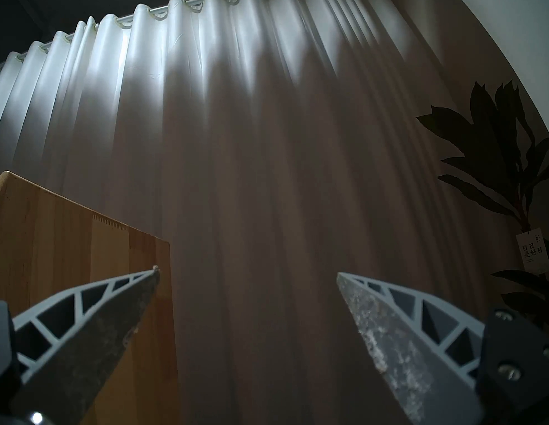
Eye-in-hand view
(1) Give the range difference of the surface at 90,8 relative to the surface at 356,212. Answer in m.
Solution: 1.794 m.
(2) Give the range difference of the surface at 424,87 relative to the surface at 77,243. Answer in m.
Solution: 0.934 m.
(3) Give the range difference of the surface at 76,67 relative to the surface at 168,206. Answer in m.
Solution: 0.196 m.
(4) Not the pixel distance, the real one: how far is the surface at 77,243 from the surface at 424,87? Answer in m.
Solution: 1.420 m.
(5) does the camera sit more than 1.9 m from the surface at 237,236
Solution: No.
(6) Any idea how far the surface at 90,8 is from the surface at 237,236? Answer in m.
Solution: 3.979 m.
